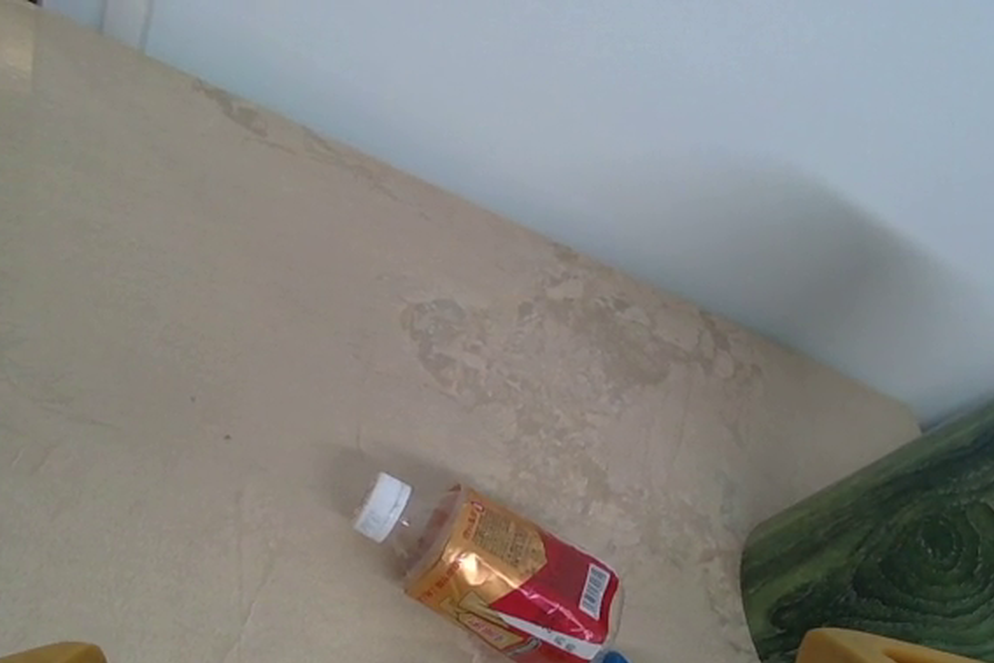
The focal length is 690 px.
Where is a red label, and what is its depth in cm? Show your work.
Pixel: (509, 579)
Edges: (423, 530), (609, 642)
Size in pixels = √((609 - 423)² + (642 - 530)²) = 217 px
Real size ≈ 10.0 cm
Depth = focal length · real size / size in pixels = 690 · 10.0 / 217 = 31.8 cm
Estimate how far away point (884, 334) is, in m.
0.70
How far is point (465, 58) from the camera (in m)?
0.47
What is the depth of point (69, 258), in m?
0.34
